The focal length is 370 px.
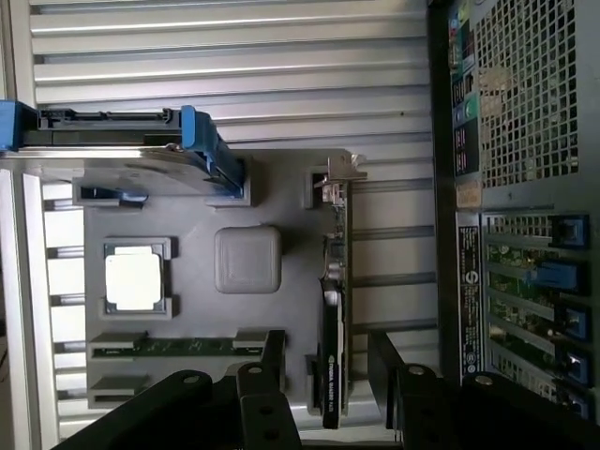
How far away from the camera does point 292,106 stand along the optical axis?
305mm

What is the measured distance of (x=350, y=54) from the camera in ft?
0.996

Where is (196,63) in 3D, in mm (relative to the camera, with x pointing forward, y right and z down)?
(304, -85, -138)

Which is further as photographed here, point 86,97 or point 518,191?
point 86,97

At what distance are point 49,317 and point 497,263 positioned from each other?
0.360 metres

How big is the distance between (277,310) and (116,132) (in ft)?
0.637

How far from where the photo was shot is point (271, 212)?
0.300 m

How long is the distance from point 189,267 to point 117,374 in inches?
4.08

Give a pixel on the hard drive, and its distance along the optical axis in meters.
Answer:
(112, 142), 0.149 meters

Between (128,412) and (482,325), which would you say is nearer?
(128,412)

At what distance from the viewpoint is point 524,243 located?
214mm

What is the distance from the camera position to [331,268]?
0.233m

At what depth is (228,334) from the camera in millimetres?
301

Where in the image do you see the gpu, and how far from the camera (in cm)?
[333, 309], 22.6 cm

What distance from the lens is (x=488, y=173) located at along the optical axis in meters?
0.241

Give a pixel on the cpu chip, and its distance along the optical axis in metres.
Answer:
(136, 278), 0.283 metres

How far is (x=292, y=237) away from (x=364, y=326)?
3.77 inches

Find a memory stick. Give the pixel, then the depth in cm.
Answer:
(183, 345), 29.0 cm

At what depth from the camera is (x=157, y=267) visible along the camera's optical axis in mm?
283

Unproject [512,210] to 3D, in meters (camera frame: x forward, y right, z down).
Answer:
(0.218, 0.127, -0.011)

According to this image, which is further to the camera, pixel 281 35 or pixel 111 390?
pixel 281 35
